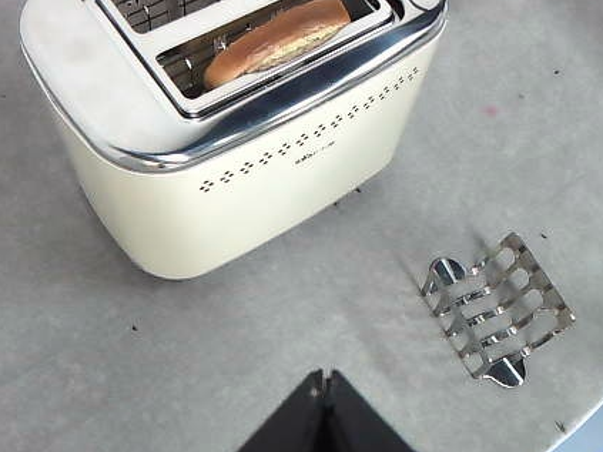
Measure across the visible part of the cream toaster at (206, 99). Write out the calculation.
Physical size ≈ 24.3 cm
Edges: (47, 99), (415, 99)
Size in the image = 415 - 47 = 368 px
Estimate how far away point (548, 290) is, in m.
0.471
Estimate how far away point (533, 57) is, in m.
0.643
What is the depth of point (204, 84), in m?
0.381
